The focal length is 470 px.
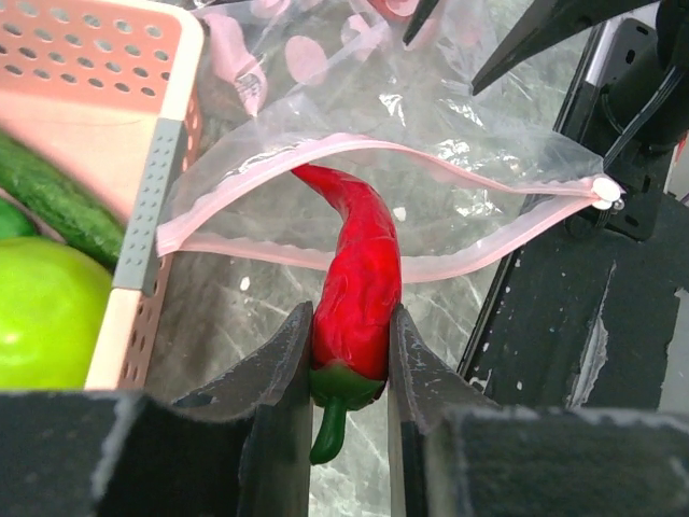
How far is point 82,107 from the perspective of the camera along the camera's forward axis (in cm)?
30.0

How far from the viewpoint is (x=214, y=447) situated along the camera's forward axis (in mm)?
50

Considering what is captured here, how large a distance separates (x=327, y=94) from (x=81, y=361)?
0.181m

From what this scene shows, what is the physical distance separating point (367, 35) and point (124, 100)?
15.4cm

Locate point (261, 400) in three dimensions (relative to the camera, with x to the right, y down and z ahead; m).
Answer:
(-0.013, 0.023, 0.076)

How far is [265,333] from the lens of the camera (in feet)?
0.876

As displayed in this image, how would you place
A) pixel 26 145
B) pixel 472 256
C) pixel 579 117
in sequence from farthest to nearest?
pixel 579 117
pixel 26 145
pixel 472 256

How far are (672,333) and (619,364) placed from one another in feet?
0.157

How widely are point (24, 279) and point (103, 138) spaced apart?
0.136 m

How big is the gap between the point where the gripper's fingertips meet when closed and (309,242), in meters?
0.144

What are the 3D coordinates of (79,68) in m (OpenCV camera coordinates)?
(-0.150, -0.108, 0.273)

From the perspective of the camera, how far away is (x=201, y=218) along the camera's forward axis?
18.8 centimetres

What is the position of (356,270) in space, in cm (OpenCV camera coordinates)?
(0.4, 0.4, 13.8)

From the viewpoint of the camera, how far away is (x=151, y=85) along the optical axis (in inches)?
11.00

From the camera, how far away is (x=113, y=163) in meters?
0.289

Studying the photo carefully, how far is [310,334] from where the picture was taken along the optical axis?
0.121m

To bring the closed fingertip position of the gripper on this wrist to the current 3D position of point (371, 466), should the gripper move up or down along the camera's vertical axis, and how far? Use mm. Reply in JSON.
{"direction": "down", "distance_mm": 94}

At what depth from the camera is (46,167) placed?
25.7 centimetres

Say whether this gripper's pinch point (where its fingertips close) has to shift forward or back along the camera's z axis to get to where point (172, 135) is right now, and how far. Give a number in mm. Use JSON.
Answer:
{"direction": "forward", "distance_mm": 60}

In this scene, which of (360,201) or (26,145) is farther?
(26,145)

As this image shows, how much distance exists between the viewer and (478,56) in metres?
0.327

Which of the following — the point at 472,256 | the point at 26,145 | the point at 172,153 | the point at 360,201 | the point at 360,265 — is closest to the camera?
the point at 360,265

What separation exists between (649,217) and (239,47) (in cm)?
28.8

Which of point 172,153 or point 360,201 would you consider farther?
point 172,153

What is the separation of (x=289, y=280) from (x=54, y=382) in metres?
0.127

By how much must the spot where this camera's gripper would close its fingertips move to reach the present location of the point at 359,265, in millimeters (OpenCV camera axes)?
(0, -16, -9)
